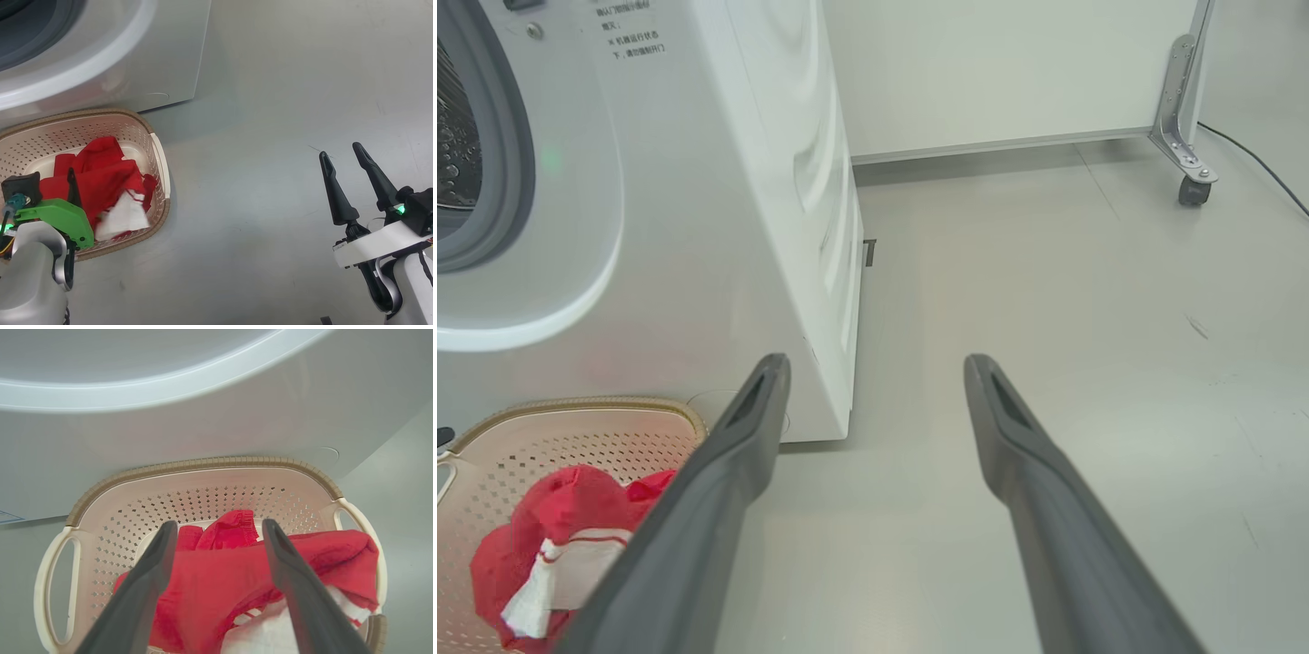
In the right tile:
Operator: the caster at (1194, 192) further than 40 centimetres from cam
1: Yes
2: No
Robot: 1
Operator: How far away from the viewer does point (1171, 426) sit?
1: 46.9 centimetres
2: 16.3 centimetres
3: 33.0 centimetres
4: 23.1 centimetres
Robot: 1
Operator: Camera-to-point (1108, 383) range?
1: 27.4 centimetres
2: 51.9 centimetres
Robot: 2
